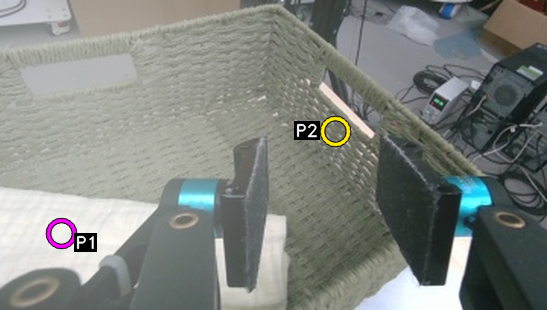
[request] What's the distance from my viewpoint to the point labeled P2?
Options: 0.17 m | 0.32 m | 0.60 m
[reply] 0.32 m
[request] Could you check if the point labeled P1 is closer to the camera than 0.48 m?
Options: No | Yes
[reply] Yes
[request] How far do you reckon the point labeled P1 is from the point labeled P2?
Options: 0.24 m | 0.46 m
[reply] 0.24 m
